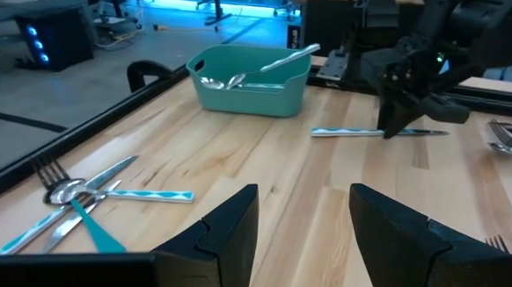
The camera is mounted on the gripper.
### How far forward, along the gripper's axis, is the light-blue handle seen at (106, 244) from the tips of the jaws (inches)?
5.2 in

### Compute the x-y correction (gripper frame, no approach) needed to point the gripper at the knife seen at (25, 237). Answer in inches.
left 10.2 in, down 4.8 in

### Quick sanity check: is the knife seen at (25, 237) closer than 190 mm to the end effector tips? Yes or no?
no

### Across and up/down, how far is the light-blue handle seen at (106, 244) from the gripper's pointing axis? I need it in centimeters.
left 18.1 cm, down 13.0 cm

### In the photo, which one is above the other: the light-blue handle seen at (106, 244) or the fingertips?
the fingertips

